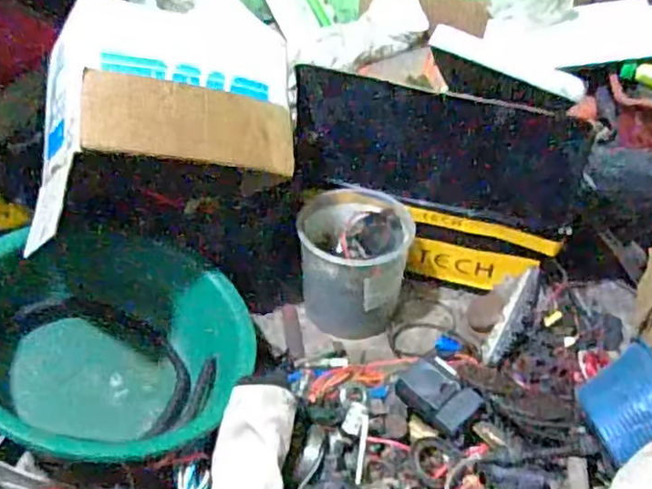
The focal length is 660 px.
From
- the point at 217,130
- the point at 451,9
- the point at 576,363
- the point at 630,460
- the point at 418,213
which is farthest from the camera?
the point at 451,9

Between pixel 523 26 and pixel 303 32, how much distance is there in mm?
365

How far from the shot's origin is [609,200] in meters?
1.03

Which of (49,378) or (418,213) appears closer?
(49,378)

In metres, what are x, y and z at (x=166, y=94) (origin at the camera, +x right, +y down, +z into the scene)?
(-0.183, -0.172, 0.754)

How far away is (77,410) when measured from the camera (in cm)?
82.9

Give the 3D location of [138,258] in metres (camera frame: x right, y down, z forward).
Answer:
(-0.264, 0.020, 0.923)

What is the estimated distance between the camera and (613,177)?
102.5 centimetres

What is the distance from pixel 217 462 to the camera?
737 mm

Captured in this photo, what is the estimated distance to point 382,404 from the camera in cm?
86.1

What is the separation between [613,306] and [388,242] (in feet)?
1.27

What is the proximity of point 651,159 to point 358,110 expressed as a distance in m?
0.46

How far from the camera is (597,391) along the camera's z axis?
2.438 ft

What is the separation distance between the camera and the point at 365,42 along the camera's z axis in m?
1.10

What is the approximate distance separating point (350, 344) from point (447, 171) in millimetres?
292

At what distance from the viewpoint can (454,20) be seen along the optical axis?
1118 millimetres

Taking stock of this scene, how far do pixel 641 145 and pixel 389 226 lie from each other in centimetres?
41.2

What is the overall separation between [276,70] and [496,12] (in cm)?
45.5

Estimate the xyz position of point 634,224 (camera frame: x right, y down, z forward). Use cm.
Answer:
(48.3, -3.1, 103.1)

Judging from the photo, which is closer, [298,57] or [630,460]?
[630,460]

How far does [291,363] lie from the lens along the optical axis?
93.3 centimetres

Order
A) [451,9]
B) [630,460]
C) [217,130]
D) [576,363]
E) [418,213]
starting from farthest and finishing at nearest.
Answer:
[451,9] > [418,213] > [576,363] > [217,130] > [630,460]
